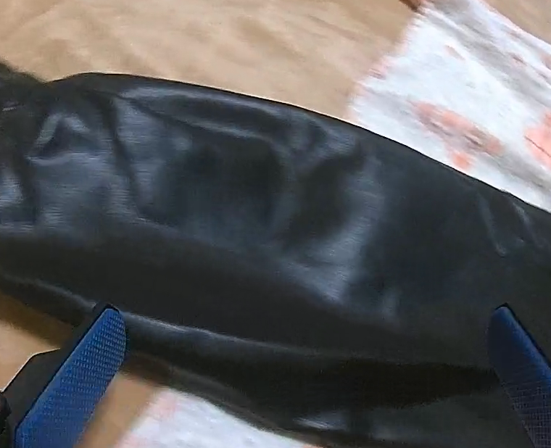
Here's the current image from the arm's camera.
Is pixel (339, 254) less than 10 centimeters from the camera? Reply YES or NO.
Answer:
NO
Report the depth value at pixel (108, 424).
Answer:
13.2 centimeters
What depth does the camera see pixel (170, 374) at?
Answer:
14.6 centimeters
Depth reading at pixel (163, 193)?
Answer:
16.7 centimeters
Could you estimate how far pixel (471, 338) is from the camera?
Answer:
18.2 centimeters
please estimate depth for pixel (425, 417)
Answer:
16.0 centimeters
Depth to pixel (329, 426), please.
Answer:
14.8 centimeters
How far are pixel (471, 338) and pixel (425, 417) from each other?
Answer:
4.5 centimeters
